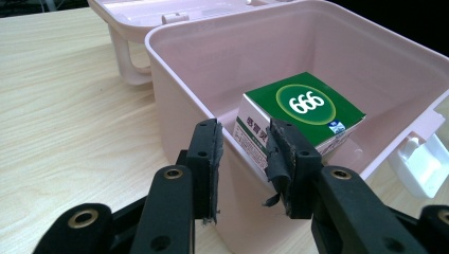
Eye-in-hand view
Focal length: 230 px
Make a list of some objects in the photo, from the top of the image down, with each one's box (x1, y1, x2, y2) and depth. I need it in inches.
- pink plastic storage box: [145, 1, 449, 254]; 8.6 in
- green medicine box: [233, 72, 365, 169]; 7.6 in

